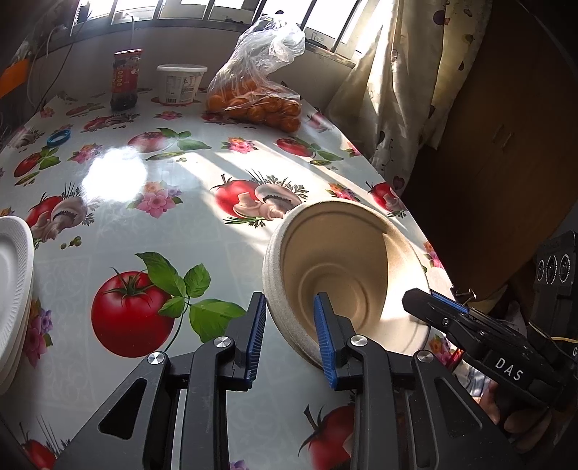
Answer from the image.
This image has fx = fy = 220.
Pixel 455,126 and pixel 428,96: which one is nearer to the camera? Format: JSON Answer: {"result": "pixel 428,96"}
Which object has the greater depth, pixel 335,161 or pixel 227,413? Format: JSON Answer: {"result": "pixel 335,161"}
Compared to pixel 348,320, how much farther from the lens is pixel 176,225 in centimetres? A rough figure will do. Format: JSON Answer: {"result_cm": 9}
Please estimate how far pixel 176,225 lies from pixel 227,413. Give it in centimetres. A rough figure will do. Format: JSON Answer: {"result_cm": 16}
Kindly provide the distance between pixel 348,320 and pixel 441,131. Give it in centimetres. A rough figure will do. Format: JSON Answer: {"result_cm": 103}
